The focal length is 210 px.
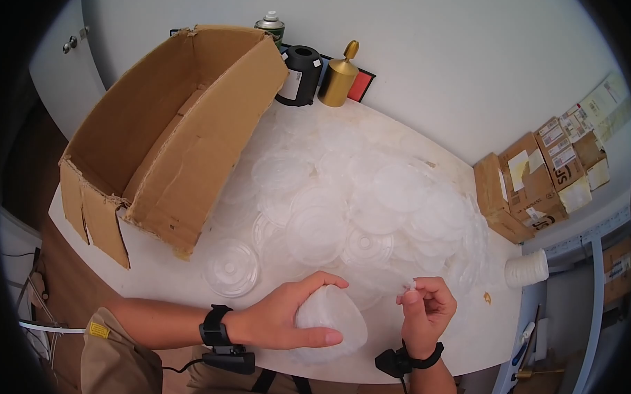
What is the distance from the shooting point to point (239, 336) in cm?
19.2

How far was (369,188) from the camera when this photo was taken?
0.320 metres

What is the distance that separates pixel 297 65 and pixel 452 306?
1.531ft

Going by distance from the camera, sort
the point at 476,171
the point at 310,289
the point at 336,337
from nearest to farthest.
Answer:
1. the point at 336,337
2. the point at 310,289
3. the point at 476,171

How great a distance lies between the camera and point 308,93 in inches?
17.18

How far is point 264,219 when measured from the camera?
0.308 m

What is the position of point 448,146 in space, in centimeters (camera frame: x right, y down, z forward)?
(38.7, -15.2, 52.6)

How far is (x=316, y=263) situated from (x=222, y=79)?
0.270 meters

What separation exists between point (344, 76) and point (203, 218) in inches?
15.34

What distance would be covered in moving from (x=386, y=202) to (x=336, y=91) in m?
0.289

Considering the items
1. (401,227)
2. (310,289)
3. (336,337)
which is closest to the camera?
(336,337)

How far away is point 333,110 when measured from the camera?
0.469m

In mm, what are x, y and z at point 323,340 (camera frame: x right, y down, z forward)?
(6, 140, 174)

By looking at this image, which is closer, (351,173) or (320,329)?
(320,329)

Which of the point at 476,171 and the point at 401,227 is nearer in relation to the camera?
the point at 401,227

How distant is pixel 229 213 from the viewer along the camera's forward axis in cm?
30.3

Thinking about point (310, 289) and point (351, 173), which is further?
point (351, 173)

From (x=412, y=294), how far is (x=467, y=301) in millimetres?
293

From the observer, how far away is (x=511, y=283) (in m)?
0.385

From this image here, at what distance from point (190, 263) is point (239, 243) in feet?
0.276

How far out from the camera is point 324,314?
0.196 m

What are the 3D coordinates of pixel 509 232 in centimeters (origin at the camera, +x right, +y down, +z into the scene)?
(57.8, 10.1, 43.4)

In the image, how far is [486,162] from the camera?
48.1 cm
